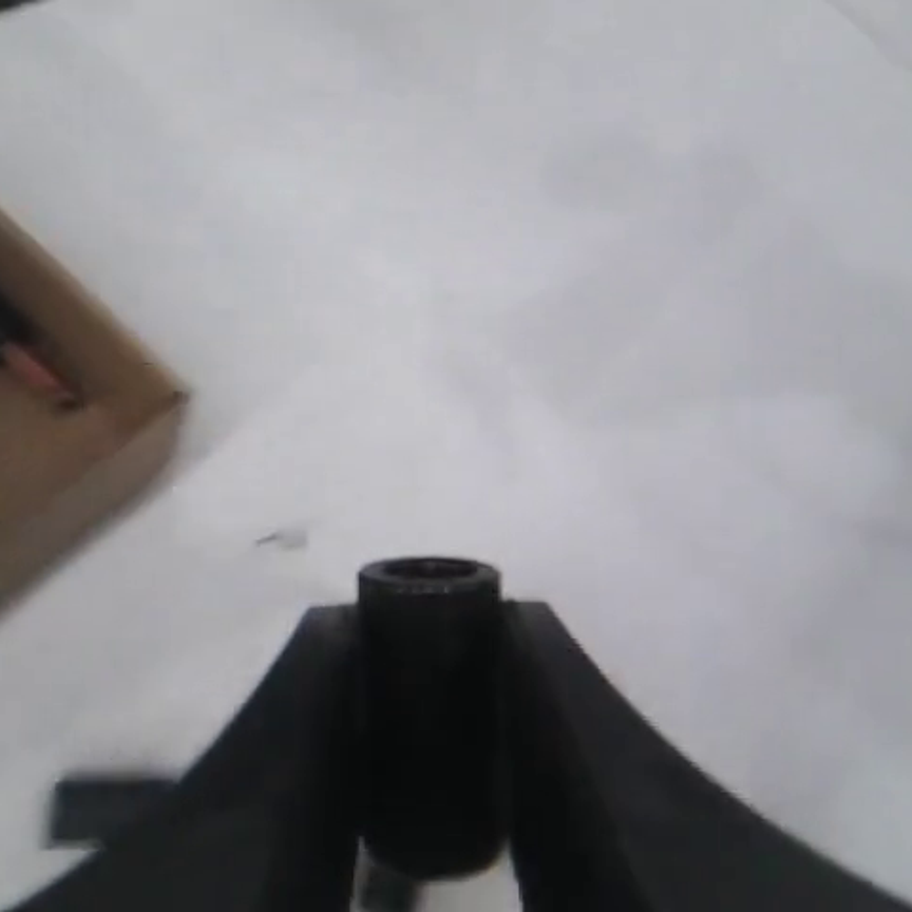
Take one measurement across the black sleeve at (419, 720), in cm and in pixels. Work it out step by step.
Actual size ≈ 1.5 cm
Edges: (363, 720), (500, 720)
Apparent size = 500 - 363 = 137 px
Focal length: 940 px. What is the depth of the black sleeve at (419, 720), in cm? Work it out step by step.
Depth = focal length × actual size / apparent size = 940 × 1.5 / 137 = 10.3 cm
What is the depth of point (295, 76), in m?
0.359
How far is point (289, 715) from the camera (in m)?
0.089
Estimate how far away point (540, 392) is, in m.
0.344
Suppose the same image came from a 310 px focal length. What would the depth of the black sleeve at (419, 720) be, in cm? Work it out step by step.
Depth = focal length × actual size / apparent size = 310 × 1.5 / 137 = 3.4 cm
